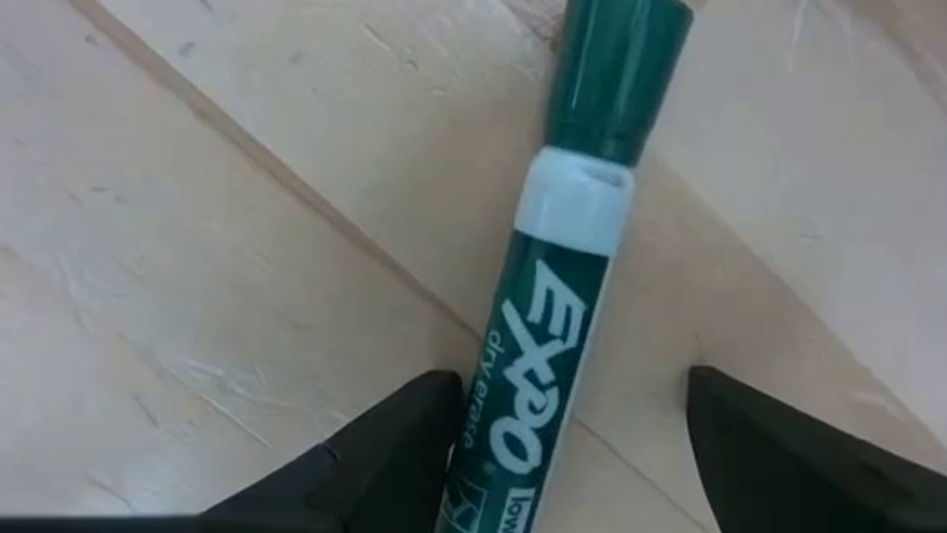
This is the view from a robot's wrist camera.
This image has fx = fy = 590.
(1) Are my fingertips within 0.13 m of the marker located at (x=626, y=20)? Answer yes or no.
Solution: yes
